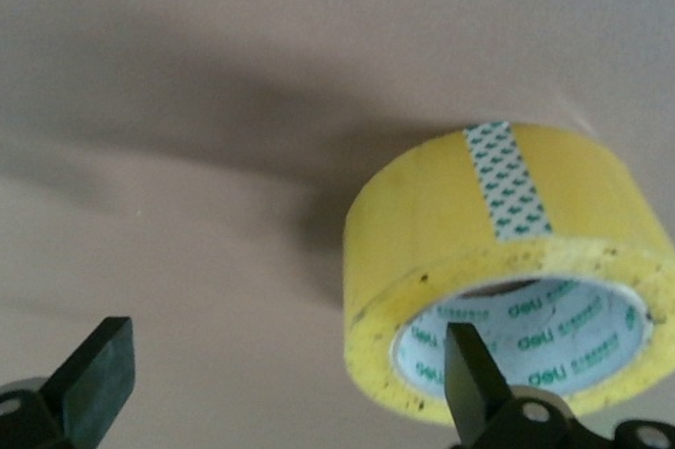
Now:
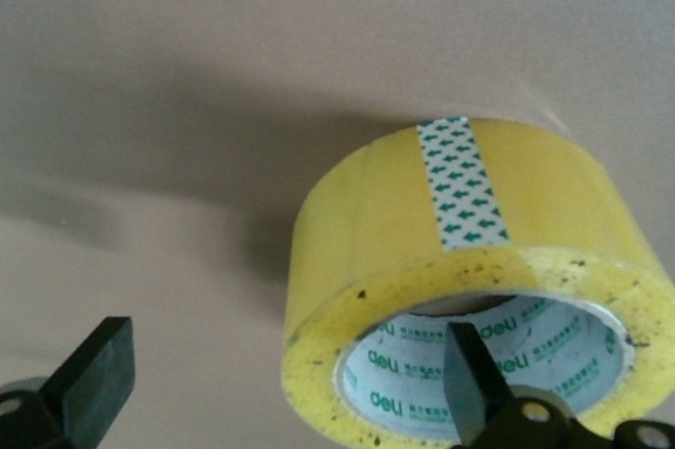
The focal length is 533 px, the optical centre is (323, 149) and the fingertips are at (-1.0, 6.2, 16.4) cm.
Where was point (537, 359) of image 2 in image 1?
[561, 334]
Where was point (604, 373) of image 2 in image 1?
[624, 345]
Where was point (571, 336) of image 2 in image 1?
[593, 314]
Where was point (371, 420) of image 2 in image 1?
[418, 388]
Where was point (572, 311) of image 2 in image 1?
[596, 292]
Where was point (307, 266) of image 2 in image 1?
[368, 251]
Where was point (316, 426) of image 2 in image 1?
[369, 392]
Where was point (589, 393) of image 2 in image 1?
[609, 363]
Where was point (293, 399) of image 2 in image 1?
[352, 368]
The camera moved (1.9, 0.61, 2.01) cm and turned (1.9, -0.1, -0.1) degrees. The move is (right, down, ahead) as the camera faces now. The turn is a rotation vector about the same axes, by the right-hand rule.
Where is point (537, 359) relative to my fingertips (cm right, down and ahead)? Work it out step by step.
Match in image 1: (561, 334)
Lens distortion: small
Corrected for the turn = (561, 334) rotated by (-1.9, 0.1, 0.1) degrees = (565, 355)
Shift in x = 565 - 537 = 28 px
Pixels from centre = 565 - 323 = 242 px
Depth = (focal length * move right - pixels from centre * move ahead) / shift = (533 * 1.9 - 242 * 2.01) / 28 = (1012.7 - 486.42) / 28 = 526.28 / 28 = 18.8 cm
Right of the camera = (x - centre x) * depth / focal length = (537 - 323) * 18.8 / 533 = 7.5 cm
Down from the camera = (y - centre y) * depth / focal length = (359 - 149) * 18.8 / 533 = 7.4 cm
Offset = (right, down, depth) - fingertips = (7.5, 7.4, 18.8) - (-1.0, 6.2, 16.4) = (8.5, 1.2, 2.4) cm
Is that point where the fingertips would close? no
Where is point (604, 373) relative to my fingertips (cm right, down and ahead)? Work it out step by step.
Match in image 1: (624, 345)
Lens distortion: small
Corrected for the turn = (624, 345) rotated by (-1.9, 0.1, 0.1) degrees = (629, 366)
Shift in x = 629 - 604 = 25 px
Pixels from centre = 629 - 323 = 306 px
Depth = (focal length * move right - pixels from centre * move ahead) / shift = (533 * 1.9 - 306 * 2.01) / 25 = (1012.7 - 615.06) / 25 = 397.64 / 25 = 15.9 cm
Right of the camera = (x - centre x) * depth / focal length = (604 - 323) * 15.9 / 533 = 8.4 cm
Down from the camera = (y - centre y) * depth / focal length = (373 - 149) * 15.9 / 533 = 6.7 cm
Offset = (right, down, depth) - fingertips = (8.4, 6.7, 15.9) - (-1.0, 6.2, 16.4) = (9.4, 0.5, -0.5) cm
Is that point where the fingertips would close? no
